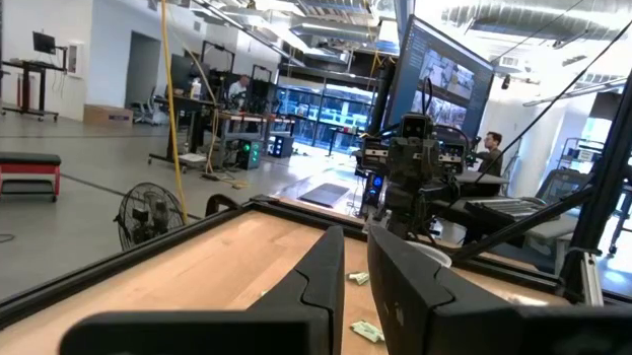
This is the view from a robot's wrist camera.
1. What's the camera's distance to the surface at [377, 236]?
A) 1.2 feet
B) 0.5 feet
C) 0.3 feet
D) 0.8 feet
C
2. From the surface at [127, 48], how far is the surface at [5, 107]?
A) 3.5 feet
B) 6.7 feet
B
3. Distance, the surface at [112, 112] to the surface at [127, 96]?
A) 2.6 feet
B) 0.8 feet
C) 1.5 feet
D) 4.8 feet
C
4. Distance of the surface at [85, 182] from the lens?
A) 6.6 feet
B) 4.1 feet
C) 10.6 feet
C
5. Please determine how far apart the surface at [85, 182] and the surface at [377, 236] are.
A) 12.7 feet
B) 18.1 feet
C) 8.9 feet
A
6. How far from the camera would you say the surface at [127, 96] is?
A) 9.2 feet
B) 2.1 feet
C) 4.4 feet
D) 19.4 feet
D
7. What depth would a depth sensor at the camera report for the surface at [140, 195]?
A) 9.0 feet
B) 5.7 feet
B
